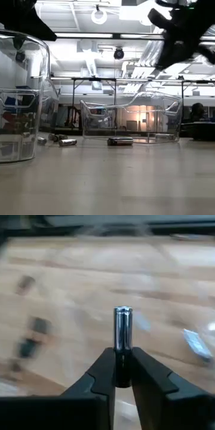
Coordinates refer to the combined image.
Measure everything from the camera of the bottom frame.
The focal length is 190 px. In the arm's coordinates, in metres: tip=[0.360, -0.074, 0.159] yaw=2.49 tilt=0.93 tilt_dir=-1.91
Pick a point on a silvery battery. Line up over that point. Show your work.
Silvery battery: pixel (122, 328)
Where the gripper would land: (123, 355)
Error right in the image ≈ 0.005 m
Error up in the image ≈ 0.009 m
Image right, in the arm's axes = (cos(yaw), sin(yaw)) = (cos(2.49), sin(2.49)) = (-0.795, 0.606)
Image up, in the arm's axes = (-sin(yaw), cos(yaw)) = (-0.606, -0.795)
Move = error right × image right + error up × image up = 0.005 × (-0.795, 0.606) + 0.009 × (-0.606, -0.795) = (-0.009, -0.004) m
Target = tip + move = (0.360, -0.074) + (-0.009, -0.004) = (0.351, -0.078) m
Distance to move = √((-0.009)² + (-0.004)²) = 0.010 m
Already lined up (within 0.02 m)? 0.010 < 0.02, so yes
